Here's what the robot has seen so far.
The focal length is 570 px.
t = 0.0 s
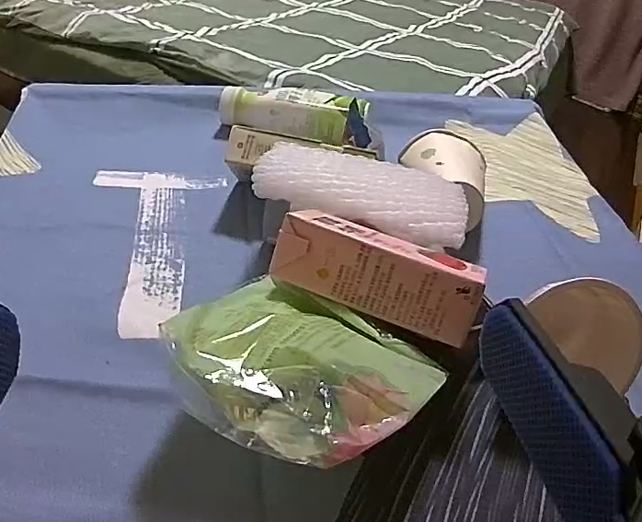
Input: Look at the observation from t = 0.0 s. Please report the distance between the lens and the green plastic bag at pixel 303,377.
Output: 25.7 centimetres
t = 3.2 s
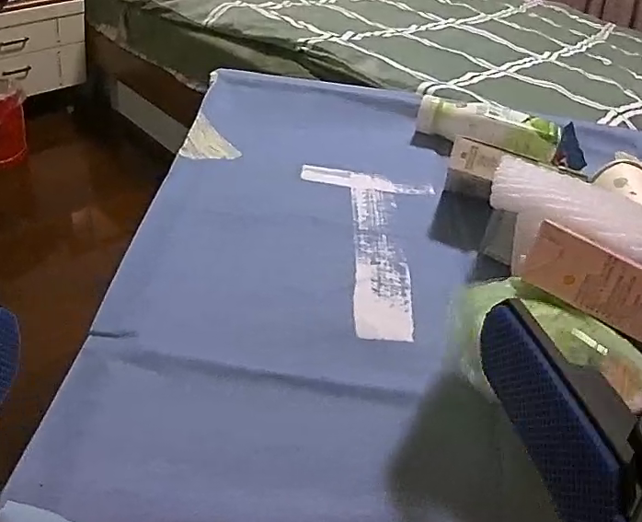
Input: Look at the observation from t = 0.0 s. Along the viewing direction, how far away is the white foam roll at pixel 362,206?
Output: 36.8 centimetres
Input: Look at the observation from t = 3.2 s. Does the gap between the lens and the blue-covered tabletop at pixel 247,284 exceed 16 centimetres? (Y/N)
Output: Y
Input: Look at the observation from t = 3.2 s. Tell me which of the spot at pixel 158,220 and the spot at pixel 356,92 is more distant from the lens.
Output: the spot at pixel 356,92
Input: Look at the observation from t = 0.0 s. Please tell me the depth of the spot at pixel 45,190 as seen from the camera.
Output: 45.4 centimetres
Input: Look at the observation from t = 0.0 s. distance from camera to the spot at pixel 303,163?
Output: 38.8 centimetres
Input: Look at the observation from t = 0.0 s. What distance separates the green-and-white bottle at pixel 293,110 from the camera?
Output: 54.3 centimetres
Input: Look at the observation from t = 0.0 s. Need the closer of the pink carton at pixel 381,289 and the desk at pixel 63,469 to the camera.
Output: the desk
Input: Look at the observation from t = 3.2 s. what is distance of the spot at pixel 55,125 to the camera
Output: 197.6 centimetres
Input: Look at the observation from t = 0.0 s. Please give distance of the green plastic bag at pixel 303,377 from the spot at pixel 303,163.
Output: 17.9 centimetres
